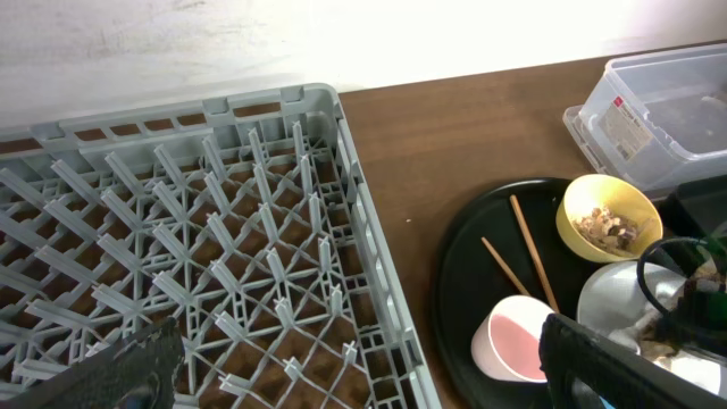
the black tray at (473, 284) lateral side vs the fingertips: Right.
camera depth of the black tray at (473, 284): 17.7 inches.
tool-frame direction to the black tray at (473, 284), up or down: Down.
